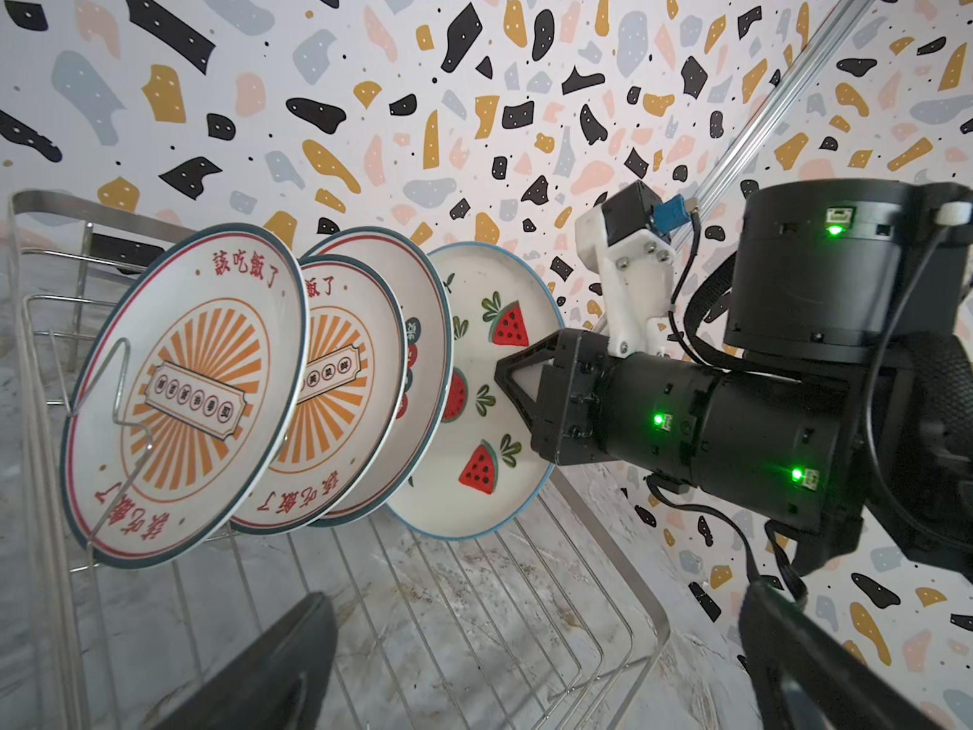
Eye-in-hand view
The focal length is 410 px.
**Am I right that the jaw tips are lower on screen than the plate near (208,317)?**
yes

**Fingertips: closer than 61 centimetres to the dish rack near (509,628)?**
yes

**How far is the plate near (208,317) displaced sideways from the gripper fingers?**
left 19.5 centimetres

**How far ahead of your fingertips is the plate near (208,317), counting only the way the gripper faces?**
18.0 centimetres

